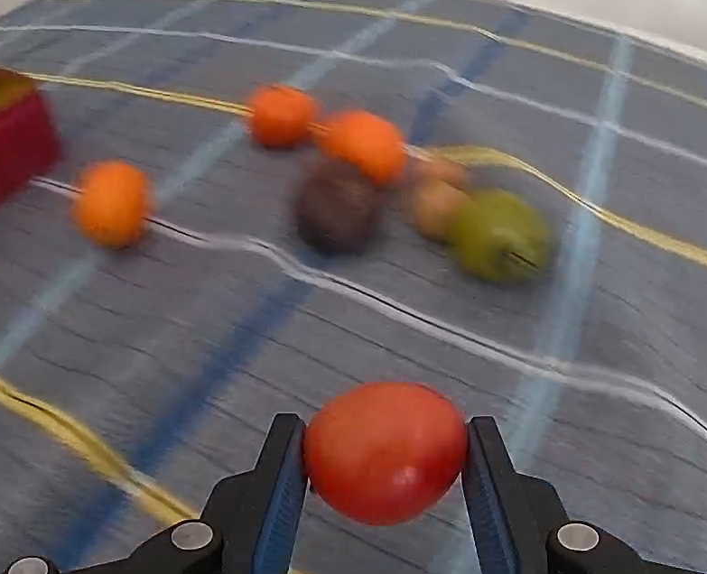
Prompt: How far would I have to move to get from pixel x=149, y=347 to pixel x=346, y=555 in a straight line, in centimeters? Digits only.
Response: 10.9

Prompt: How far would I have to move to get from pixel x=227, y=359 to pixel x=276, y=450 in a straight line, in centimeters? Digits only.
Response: 10.5

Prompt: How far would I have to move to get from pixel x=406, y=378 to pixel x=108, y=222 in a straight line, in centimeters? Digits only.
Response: 14.5

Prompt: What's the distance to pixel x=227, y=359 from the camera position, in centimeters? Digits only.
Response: 20.4

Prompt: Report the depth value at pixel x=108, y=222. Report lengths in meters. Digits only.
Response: 0.230

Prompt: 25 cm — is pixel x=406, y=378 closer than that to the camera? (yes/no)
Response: Yes

